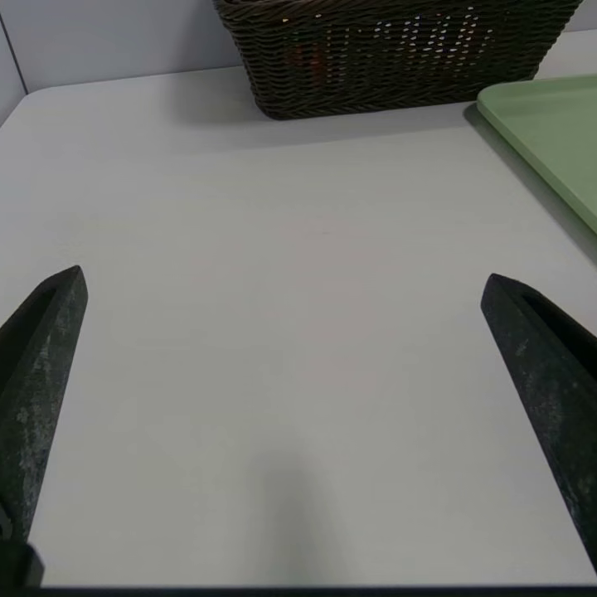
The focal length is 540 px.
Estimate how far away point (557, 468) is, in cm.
9.5
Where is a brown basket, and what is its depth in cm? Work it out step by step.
Position in the image: (344, 56)
Edge pixels: (243, 59), (541, 59)
Apparent size = 541 - 243 = 298 px
Actual size ~ 24.1 cm
Distance = focal length * actual size / apparent size = 540 * 24.1 / 298 = 43.7 cm
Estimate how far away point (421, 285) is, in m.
0.282
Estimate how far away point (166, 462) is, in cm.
21.8
